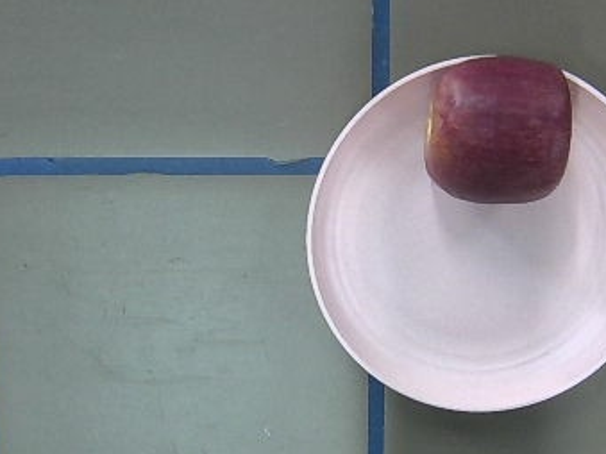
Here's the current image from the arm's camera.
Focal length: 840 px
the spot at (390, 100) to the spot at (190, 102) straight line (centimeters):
11.4
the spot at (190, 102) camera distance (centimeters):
48.3
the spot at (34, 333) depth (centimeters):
50.4
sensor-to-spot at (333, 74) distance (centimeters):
47.6
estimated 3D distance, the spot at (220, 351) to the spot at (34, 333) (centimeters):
11.1
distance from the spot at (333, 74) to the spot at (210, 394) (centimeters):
20.2
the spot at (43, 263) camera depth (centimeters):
49.8
